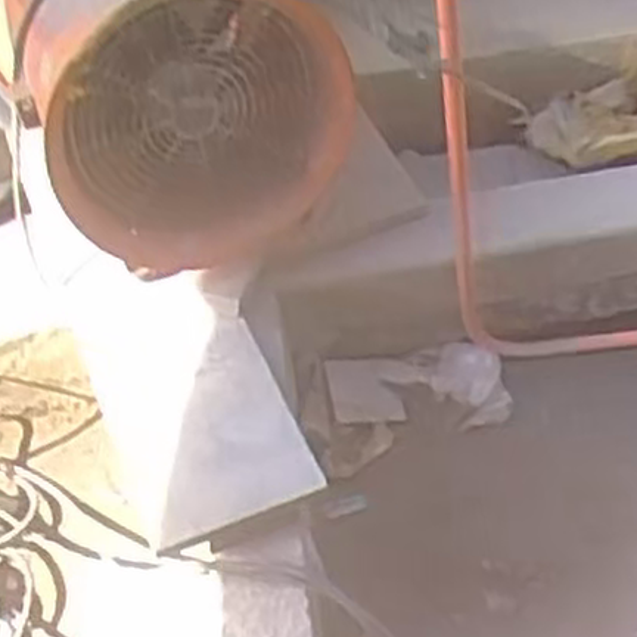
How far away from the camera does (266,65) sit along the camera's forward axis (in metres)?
1.271

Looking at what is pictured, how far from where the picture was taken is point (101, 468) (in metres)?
1.559

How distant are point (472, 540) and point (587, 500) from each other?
6.51 inches

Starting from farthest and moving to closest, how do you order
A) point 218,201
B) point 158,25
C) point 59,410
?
point 59,410
point 218,201
point 158,25

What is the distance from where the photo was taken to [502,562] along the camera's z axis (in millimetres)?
1429

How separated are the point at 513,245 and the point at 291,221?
1.000 ft

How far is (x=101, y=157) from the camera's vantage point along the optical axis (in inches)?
51.52

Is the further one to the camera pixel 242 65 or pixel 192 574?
pixel 192 574

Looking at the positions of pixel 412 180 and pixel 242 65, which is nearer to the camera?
pixel 242 65

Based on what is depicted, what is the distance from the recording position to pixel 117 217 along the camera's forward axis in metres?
1.363

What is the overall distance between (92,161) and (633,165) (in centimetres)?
74.0

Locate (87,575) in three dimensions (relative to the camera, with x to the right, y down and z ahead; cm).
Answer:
(-30.2, 33.7, 147.8)

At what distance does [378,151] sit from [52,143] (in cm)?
39.6

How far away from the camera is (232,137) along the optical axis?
4.334 feet

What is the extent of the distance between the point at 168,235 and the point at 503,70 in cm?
70.9

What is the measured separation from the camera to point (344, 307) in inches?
60.66

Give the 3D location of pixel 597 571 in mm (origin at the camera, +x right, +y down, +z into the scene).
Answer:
(359, 324, 1416)

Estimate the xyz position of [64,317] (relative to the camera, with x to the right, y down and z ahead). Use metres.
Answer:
(-0.328, 0.000, 1.486)

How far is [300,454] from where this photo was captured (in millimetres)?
1265

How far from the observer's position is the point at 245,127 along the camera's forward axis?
130.7cm

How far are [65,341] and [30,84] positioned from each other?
12.99 inches

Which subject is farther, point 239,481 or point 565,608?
point 565,608

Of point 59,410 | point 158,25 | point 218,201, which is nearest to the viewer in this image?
point 158,25
